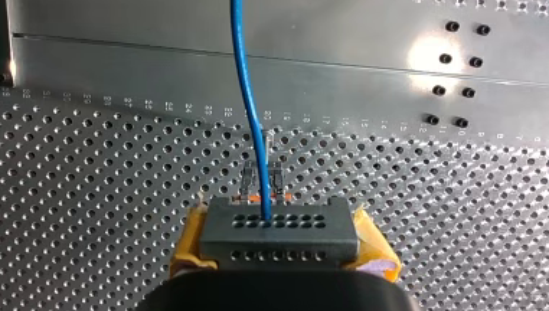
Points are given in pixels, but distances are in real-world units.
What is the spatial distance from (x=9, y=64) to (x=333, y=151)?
328 millimetres

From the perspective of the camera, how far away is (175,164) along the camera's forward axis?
17.80 inches

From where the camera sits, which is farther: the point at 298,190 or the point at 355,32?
the point at 298,190

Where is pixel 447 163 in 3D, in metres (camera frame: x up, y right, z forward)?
(-0.008, 0.182, 0.459)

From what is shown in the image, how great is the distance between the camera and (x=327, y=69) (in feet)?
1.399

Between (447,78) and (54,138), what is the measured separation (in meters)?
0.399

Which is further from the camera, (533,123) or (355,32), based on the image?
(533,123)

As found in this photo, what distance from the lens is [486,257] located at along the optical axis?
19.29 inches

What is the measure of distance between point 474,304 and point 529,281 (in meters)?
0.066

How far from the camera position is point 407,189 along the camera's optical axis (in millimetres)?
465

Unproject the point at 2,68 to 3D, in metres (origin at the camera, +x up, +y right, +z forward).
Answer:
(0.083, -0.261, 0.417)

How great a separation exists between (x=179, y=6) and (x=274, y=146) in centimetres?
16.2

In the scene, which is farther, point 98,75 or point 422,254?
point 422,254

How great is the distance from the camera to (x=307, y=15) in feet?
1.349

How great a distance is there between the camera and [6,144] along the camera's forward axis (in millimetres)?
443

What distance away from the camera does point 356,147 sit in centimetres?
45.1

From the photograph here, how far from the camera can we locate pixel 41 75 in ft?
1.390

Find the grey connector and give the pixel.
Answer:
(280,231)
